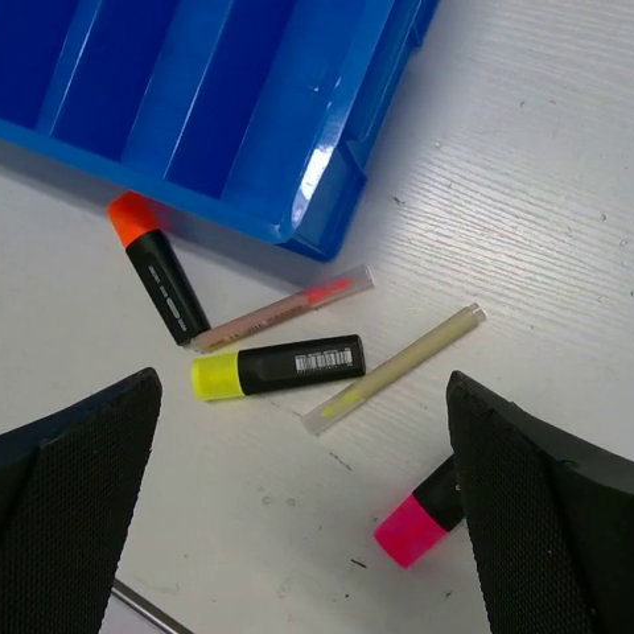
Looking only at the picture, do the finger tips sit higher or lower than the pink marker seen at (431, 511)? Higher
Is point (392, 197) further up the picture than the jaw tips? Yes
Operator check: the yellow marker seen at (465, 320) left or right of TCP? Right
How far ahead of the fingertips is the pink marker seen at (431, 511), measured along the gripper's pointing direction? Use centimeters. 1.3 centimetres
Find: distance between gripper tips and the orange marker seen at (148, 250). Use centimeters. 21.7 centimetres
